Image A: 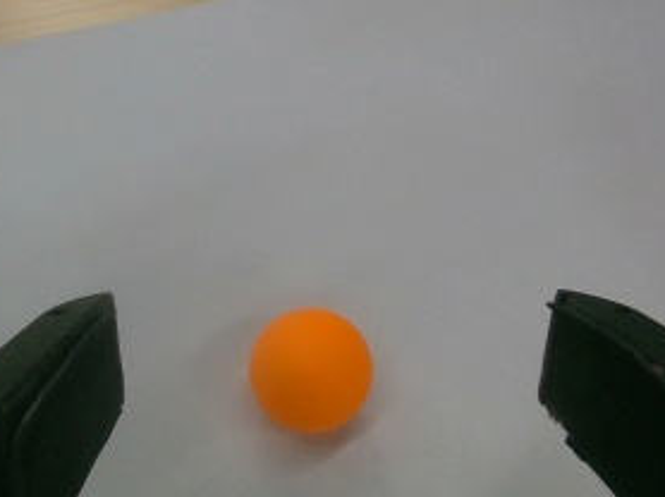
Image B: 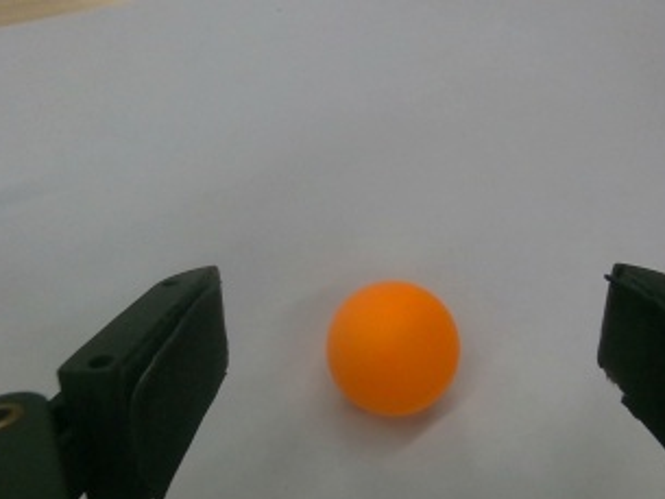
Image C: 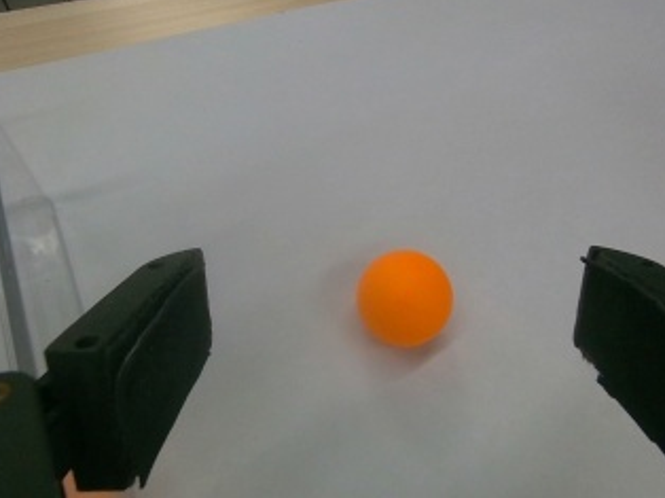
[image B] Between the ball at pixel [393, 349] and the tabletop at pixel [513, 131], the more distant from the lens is the tabletop.
